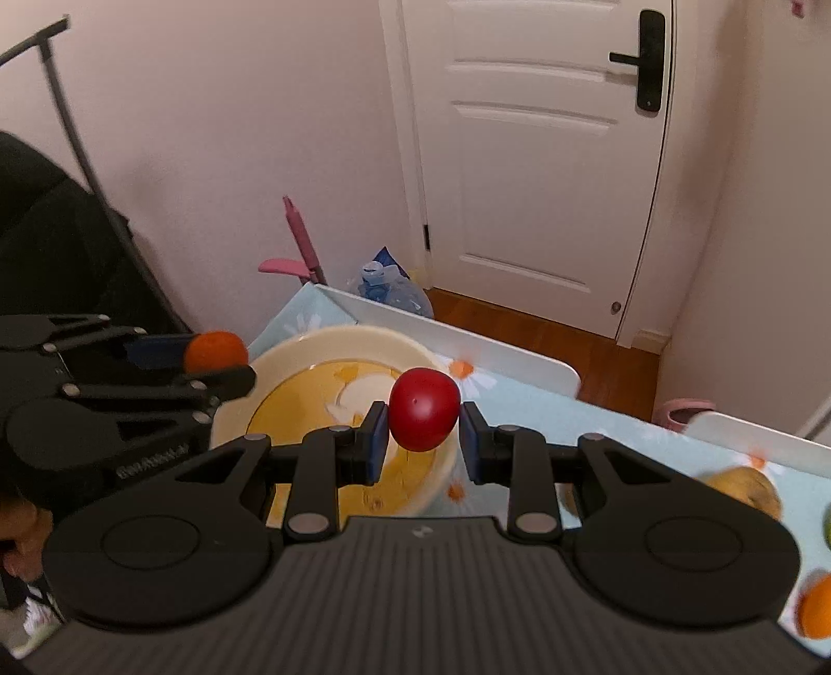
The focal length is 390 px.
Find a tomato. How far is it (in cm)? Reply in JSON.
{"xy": [425, 399], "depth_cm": 13.7}
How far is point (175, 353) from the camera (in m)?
0.19
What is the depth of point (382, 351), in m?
0.34
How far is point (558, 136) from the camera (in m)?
0.96
